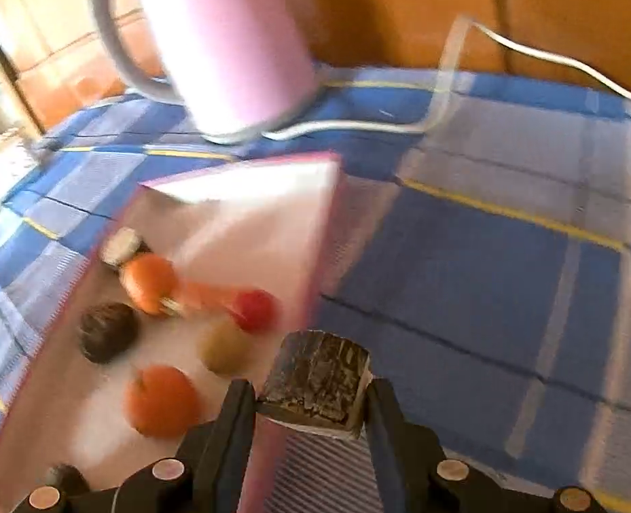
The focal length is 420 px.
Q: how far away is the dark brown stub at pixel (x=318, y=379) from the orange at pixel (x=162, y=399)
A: 10.8 cm
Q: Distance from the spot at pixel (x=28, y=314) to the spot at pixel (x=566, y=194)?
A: 45.8 cm
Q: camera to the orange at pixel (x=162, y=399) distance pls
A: 17.9 cm
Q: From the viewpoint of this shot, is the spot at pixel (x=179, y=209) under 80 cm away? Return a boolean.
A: true
